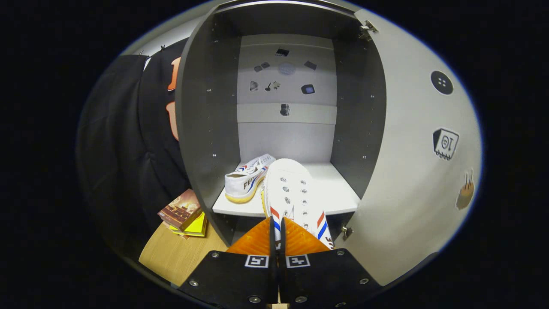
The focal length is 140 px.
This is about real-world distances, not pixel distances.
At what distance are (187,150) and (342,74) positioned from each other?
0.484 metres

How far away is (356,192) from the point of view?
313 mm

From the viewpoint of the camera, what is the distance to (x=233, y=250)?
0.076m

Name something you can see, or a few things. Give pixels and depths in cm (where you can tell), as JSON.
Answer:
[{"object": "wooden worktop", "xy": [171, 257]}, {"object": "door", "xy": [411, 163]}, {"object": "cabinet", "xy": [206, 107], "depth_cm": 23.6}, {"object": "white shoe", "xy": [291, 193]}, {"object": "white shelf", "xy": [338, 193], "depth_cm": 31.9}]

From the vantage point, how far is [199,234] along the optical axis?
40.9cm

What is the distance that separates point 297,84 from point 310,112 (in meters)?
0.119

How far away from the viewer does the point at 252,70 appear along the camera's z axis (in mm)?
386

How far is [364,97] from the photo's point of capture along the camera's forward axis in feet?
0.823

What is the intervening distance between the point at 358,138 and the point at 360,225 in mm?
241

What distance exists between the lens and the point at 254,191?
309 mm

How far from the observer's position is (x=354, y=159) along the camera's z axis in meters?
0.334

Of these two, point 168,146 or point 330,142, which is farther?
point 168,146

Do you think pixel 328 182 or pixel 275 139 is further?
pixel 275 139

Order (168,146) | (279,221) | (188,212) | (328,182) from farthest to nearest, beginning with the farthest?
(168,146) > (188,212) > (328,182) > (279,221)

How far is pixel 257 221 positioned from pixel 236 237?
4.01 inches

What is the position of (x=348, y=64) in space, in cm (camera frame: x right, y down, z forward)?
(20.4, -31.6, 27.3)

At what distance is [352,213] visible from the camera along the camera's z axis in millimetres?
289

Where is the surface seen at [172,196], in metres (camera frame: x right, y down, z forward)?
(-0.798, 0.314, 0.809)
